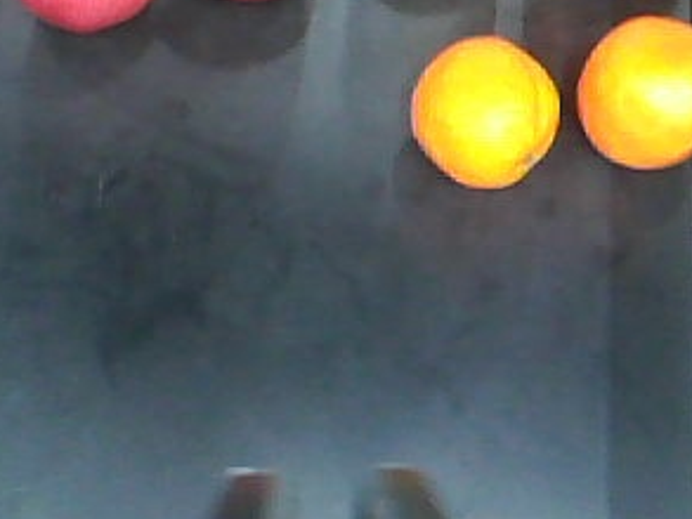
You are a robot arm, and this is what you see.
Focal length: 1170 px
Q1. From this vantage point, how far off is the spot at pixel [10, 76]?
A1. 64.0cm or so.

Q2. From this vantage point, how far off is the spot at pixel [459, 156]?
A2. 58.6cm or so.

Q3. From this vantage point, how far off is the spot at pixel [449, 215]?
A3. 61.6cm or so.

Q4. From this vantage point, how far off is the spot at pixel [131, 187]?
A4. 61.4cm or so.

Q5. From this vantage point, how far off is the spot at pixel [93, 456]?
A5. 54.8cm or so.

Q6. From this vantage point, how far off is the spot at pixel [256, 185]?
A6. 61.9cm or so.

